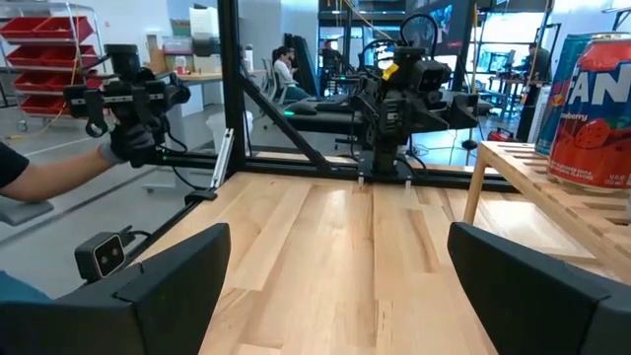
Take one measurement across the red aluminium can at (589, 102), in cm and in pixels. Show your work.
True size ≈ 11.9 cm
Edges: (589, 43), (589, 186)
Apparent size = 186 - 43 = 143 px
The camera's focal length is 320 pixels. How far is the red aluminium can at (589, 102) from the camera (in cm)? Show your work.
Distance from the camera = focal length · true size / apparent size = 320 · 11.9 / 143 = 26.6 cm
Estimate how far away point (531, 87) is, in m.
4.047
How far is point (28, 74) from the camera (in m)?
4.520
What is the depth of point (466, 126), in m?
0.525
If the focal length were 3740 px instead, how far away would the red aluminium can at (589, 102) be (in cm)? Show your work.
Distance from the camera = focal length · true size / apparent size = 3740 · 11.9 / 143 = 311.2 cm
